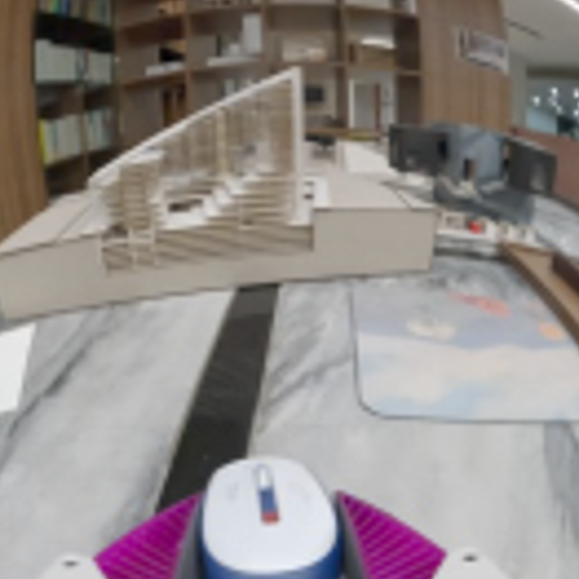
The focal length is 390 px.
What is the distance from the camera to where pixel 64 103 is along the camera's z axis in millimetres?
1964

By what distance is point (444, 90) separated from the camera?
7.571ft

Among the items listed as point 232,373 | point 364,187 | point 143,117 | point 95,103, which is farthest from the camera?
point 143,117

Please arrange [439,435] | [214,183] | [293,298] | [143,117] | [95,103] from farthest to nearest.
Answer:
[143,117] → [95,103] → [214,183] → [293,298] → [439,435]

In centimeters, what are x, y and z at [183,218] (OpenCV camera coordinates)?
(-11.5, -8.1, 41.4)

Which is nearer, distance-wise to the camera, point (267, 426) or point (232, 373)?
point (267, 426)

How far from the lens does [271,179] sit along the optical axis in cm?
40.0

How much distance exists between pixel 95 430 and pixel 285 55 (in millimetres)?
2948

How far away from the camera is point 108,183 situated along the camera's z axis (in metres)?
0.352

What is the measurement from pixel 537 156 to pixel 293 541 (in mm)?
721

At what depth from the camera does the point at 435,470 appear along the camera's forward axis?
0.209 metres

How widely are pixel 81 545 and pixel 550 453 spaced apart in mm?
312

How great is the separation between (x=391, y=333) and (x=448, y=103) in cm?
264.6

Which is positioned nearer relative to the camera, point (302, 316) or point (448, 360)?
point (448, 360)

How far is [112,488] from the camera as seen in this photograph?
7.45 inches

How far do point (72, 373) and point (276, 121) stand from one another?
320 millimetres

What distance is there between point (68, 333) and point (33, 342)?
0.133ft

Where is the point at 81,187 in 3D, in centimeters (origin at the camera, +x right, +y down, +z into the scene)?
(-130.1, -70.5, 217.5)

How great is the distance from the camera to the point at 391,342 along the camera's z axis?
0.339m

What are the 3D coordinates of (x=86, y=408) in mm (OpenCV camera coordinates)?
(-152, 85, 250)

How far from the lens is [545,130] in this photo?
549.6cm

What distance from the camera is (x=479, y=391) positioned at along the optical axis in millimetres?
277

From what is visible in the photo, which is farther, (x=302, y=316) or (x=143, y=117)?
(x=143, y=117)
